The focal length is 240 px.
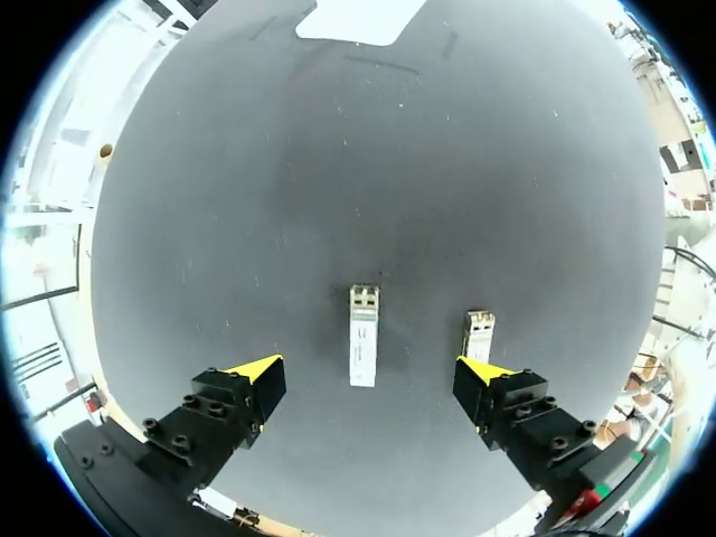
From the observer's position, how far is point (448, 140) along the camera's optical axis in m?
0.114

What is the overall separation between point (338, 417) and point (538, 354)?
14.3 centimetres

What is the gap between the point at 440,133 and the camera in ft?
0.374

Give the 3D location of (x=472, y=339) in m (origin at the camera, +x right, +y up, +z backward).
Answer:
(0.056, -0.035, -0.115)

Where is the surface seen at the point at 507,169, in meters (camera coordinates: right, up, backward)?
(0.083, 0.063, -0.114)

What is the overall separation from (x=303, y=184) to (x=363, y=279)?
0.205 ft

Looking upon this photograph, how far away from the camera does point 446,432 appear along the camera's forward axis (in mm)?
132

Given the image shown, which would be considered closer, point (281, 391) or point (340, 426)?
point (281, 391)

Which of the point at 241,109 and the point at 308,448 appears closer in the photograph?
the point at 241,109

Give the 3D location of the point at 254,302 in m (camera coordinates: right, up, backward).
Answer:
(-0.069, -0.017, -0.129)

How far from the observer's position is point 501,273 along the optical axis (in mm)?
120

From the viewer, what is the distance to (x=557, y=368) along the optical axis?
124 mm

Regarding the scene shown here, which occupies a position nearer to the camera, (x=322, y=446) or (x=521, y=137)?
(x=521, y=137)

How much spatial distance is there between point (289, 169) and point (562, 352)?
0.729 ft

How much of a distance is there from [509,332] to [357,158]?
0.136 meters

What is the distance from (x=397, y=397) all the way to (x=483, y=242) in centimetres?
10.5

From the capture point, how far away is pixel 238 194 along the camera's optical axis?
12.3 centimetres

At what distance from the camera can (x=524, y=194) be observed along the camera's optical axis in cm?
11.5

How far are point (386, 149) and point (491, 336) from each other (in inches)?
4.88

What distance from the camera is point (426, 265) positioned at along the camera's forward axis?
12.2 cm

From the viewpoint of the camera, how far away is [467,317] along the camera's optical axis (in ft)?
0.397
